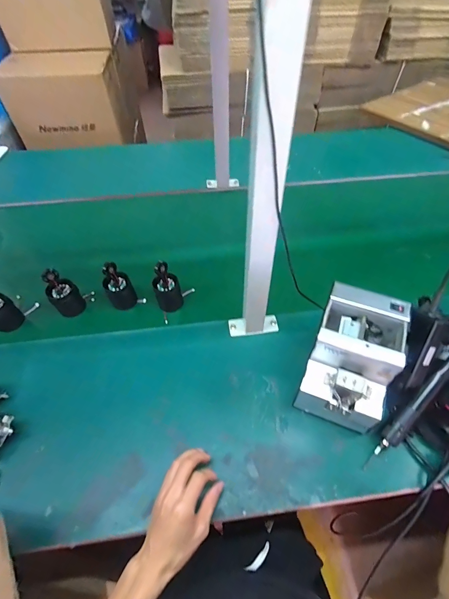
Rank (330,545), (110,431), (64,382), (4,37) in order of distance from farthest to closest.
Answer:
(4,37)
(330,545)
(64,382)
(110,431)

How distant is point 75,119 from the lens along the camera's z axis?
1.483 m

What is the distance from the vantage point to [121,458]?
0.494m

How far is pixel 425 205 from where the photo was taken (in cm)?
102.9

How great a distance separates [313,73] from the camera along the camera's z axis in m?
1.401

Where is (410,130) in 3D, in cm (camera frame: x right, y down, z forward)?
(69.7, -62.1, 115.4)

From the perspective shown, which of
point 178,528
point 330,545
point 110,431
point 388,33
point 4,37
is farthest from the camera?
point 4,37

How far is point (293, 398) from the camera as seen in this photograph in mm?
523

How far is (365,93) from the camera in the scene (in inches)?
58.42

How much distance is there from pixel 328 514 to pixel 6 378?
39.29 inches

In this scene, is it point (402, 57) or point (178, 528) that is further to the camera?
point (402, 57)

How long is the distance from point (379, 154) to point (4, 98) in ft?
5.209

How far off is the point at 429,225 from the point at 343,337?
32.70 inches

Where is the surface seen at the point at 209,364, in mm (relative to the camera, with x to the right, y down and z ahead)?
(-26, 128, 584)

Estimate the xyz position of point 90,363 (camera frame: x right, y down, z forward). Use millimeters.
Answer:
(-257, 127, 597)

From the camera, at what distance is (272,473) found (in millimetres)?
457

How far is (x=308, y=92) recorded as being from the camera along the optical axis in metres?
1.456

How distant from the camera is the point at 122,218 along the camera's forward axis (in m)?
1.047

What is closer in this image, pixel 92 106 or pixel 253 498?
pixel 253 498

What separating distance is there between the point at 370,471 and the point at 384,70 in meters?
1.694

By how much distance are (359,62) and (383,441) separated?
1.594m

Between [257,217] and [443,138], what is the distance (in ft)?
3.591
